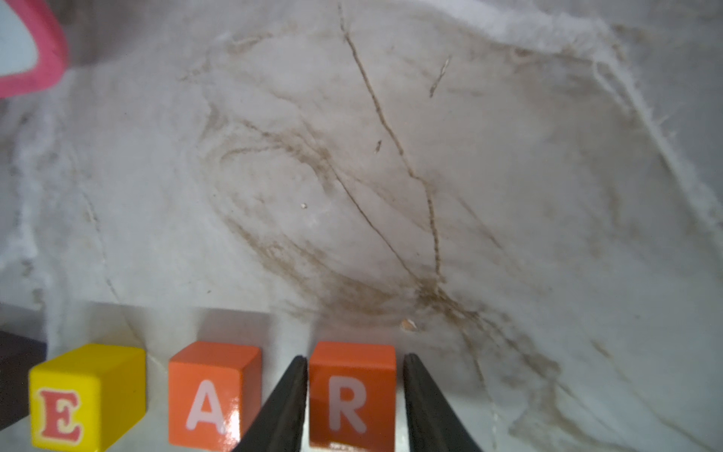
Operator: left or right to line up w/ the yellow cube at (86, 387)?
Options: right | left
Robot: left
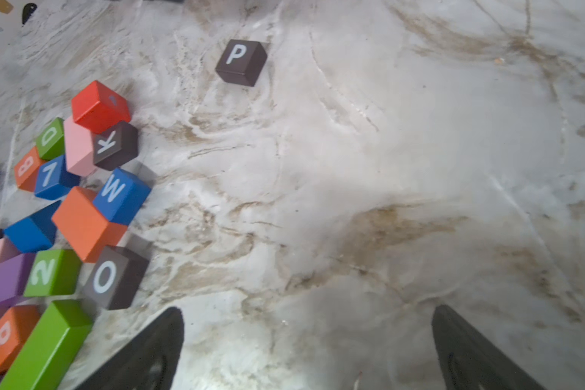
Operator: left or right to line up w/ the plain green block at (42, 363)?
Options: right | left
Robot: left
